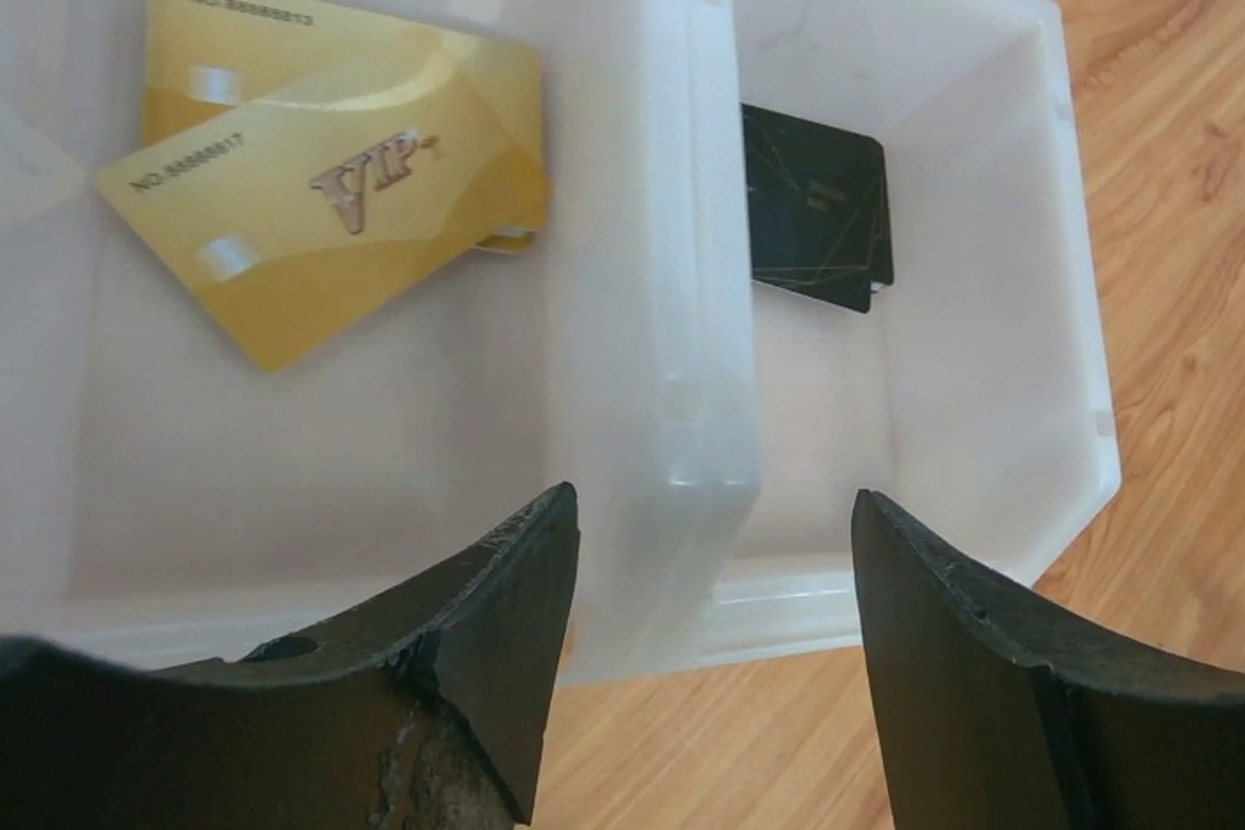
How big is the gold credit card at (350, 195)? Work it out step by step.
Real span ~ 8.5 cm
Edges: (177, 274), (505, 125)
Span in the image = sqrt((505 - 177)**2 + (274 - 125)**2) = 360 px
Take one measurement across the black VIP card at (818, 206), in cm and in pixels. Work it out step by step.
Real span ~ 5.9 cm
Edges: (813, 121), (824, 300)
Span in the image = sqrt((824 - 813)**2 + (300 - 121)**2) = 179 px
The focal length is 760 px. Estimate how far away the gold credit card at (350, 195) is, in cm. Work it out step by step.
Distance from the camera = focal length * real span / span in the image = 760 * 8.5 / 360 = 17.9 cm
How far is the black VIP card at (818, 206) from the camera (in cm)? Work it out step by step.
Distance from the camera = focal length * real span / span in the image = 760 * 5.9 / 179 = 25.1 cm
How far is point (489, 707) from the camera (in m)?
0.089
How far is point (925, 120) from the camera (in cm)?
24.5
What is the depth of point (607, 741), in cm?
20.3
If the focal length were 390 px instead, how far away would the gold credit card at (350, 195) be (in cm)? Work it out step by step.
Distance from the camera = focal length * real span / span in the image = 390 * 8.5 / 360 = 9.2 cm
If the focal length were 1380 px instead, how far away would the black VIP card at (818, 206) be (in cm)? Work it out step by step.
Distance from the camera = focal length * real span / span in the image = 1380 * 5.9 / 179 = 45.5 cm
